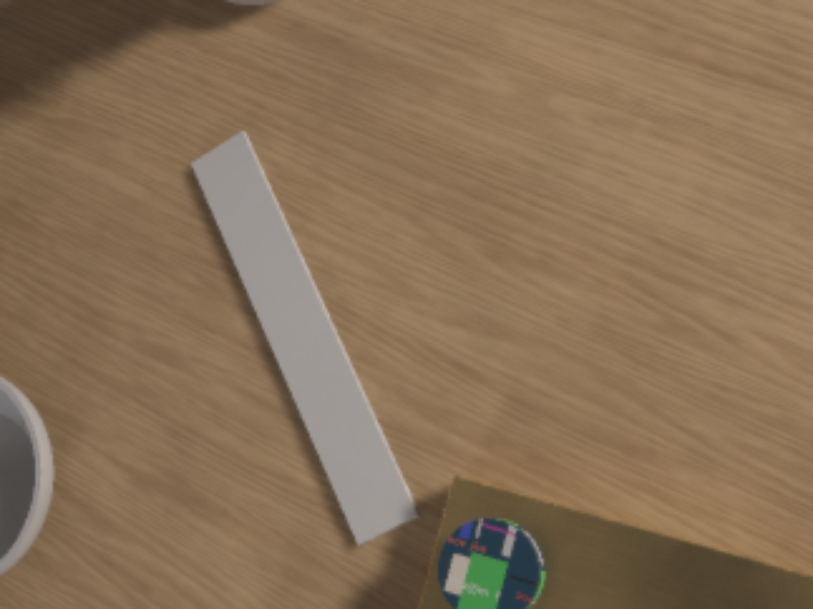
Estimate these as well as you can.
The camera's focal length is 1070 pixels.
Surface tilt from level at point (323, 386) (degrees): 0
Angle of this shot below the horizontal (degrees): 69
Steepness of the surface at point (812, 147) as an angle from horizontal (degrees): 0
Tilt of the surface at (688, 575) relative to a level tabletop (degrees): 0
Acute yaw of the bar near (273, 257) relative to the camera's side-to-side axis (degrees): 64
